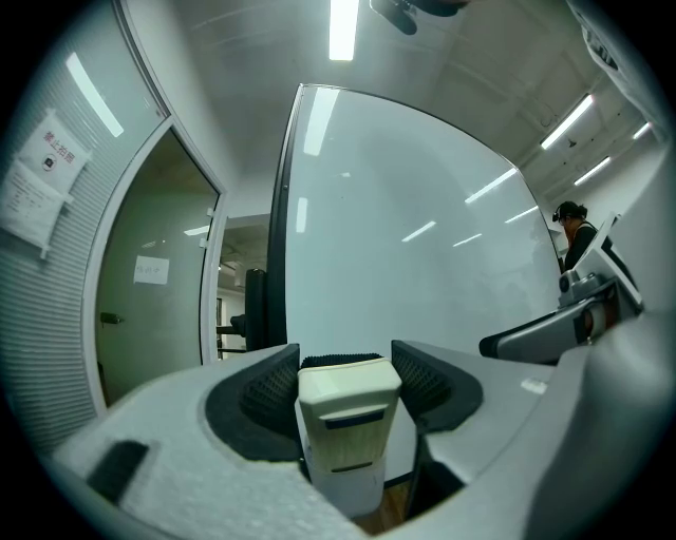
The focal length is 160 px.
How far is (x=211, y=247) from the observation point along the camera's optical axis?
4.068ft

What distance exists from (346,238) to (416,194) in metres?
0.155

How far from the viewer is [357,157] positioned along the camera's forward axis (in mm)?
235

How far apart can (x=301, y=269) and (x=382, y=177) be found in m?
0.195

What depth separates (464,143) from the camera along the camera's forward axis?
367 mm

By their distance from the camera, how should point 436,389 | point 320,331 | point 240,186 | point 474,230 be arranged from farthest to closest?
point 240,186 → point 474,230 → point 320,331 → point 436,389

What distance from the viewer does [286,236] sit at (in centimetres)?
17.8

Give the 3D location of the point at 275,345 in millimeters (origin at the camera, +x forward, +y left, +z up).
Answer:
(144, 65, -76)

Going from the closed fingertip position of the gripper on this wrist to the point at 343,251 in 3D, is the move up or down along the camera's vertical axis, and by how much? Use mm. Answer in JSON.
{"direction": "up", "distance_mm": 75}

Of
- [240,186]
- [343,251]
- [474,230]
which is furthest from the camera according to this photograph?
[240,186]

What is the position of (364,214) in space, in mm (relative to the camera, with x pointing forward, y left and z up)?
(206, -33, 74)

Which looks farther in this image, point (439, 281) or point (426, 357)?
point (439, 281)

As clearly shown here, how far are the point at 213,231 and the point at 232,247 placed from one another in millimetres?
1898

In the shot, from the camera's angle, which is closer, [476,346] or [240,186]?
[476,346]

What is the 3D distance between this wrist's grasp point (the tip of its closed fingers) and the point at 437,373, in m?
0.067

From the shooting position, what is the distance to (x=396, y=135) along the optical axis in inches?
11.08

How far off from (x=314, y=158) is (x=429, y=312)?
28.0 centimetres

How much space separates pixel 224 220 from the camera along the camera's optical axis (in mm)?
1389

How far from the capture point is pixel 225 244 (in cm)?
276.5

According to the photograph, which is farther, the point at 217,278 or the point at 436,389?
the point at 217,278

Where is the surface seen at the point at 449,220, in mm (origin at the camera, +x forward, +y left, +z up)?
(238, -189, 84)

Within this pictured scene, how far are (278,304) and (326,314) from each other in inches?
2.05

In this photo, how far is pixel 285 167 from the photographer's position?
202mm

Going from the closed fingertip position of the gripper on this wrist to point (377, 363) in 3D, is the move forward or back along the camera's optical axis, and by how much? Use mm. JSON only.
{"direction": "back", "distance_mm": 37}

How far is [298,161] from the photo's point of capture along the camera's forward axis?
0.691ft

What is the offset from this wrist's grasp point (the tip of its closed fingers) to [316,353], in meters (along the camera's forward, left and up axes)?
(0.043, 0.033, -0.034)

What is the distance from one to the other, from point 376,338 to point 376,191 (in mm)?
202
